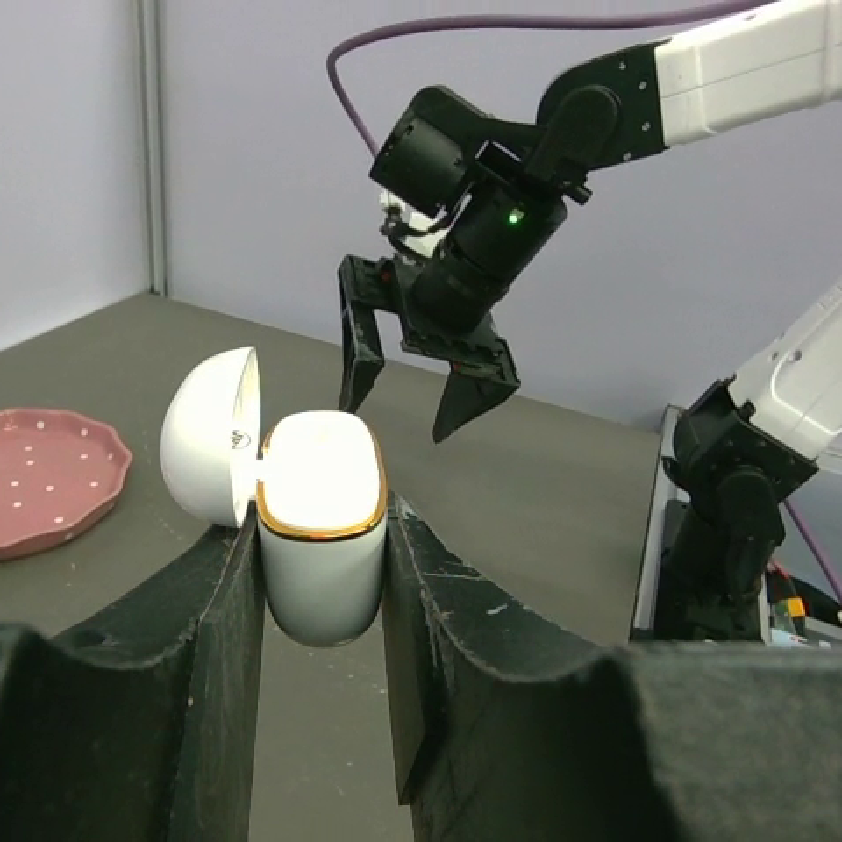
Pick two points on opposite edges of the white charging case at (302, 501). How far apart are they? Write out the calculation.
True size ≈ 5.5 cm
Endpoints: (194, 371), (379, 594)
Size in pixels = √((379 - 194)² + (594 - 371)²) = 290 px
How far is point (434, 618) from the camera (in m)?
0.08
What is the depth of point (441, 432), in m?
0.56
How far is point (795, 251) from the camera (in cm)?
67.0
